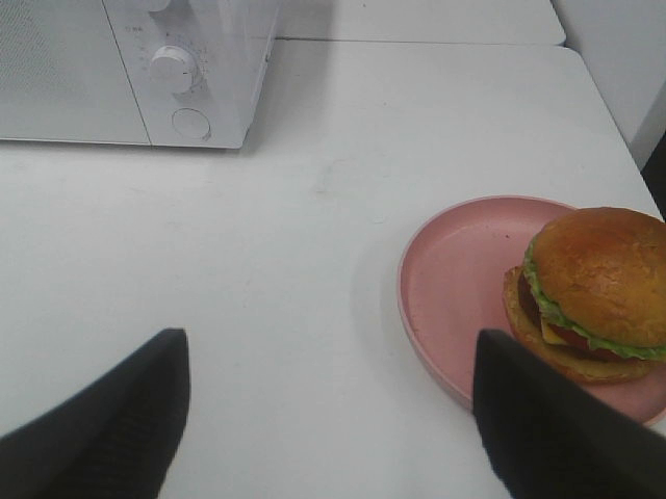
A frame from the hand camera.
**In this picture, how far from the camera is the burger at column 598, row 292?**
31.5 cm

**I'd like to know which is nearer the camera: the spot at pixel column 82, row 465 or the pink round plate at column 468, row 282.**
The spot at pixel column 82, row 465

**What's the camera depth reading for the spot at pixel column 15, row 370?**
37.7 cm

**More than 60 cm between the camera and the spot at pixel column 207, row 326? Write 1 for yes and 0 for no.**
0

